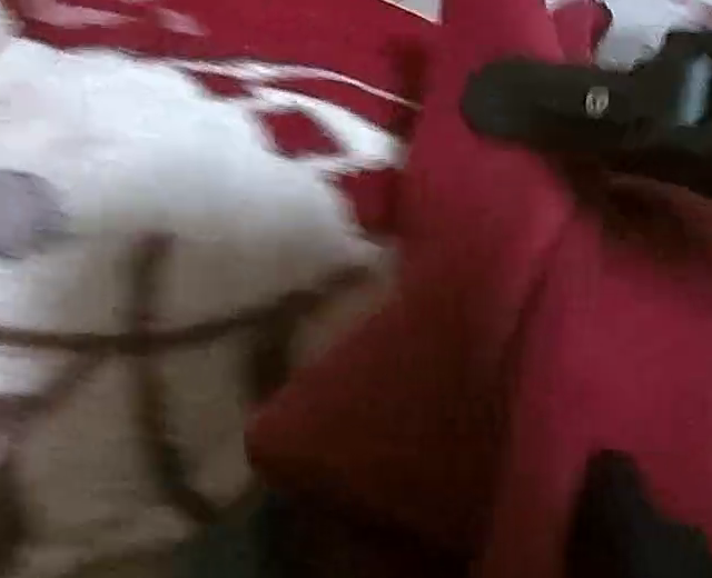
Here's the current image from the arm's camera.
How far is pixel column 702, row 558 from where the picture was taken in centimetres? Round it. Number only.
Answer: 8
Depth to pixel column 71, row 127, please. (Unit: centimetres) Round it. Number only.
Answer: 16
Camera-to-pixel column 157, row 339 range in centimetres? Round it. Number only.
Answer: 14
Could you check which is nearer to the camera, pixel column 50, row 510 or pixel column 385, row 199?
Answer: pixel column 50, row 510
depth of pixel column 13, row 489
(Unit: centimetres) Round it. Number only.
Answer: 11
